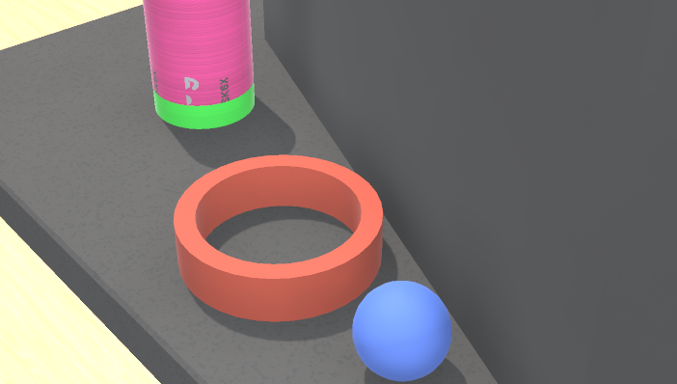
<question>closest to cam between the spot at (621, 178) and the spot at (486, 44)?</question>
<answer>the spot at (621, 178)</answer>
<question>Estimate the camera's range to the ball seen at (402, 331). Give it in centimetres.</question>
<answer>around 39.9 cm</answer>
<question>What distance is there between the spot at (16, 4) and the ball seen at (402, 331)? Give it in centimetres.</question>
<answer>around 224.5 cm</answer>
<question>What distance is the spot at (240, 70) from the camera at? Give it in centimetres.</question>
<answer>around 57.6 cm</answer>
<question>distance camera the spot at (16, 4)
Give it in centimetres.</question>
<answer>around 244.6 cm</answer>
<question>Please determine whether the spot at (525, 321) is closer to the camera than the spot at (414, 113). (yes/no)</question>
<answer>yes</answer>
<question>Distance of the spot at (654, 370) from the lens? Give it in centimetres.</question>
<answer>around 36.2 cm</answer>
